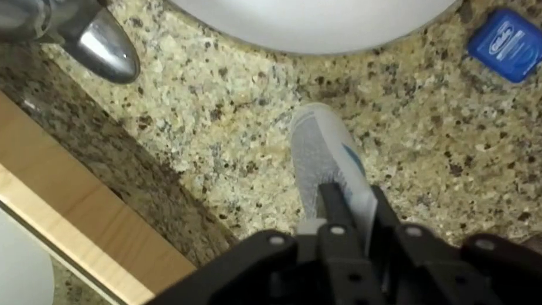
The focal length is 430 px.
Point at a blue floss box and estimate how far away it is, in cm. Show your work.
Position in the image: (510, 44)
Endpoints: (483, 26), (537, 64)
Apparent size = sqrt((537 - 483)^2 + (64 - 26)^2) = 66 px
Physical size ≈ 5.1 cm
Depth = focal length * physical size / apparent size = 430 * 5.1 / 66 = 33.2 cm
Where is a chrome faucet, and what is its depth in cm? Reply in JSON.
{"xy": [25, 2], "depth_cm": 28.4}
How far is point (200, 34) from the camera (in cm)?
36.3
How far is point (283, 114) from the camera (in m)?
0.386
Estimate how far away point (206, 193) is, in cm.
42.8
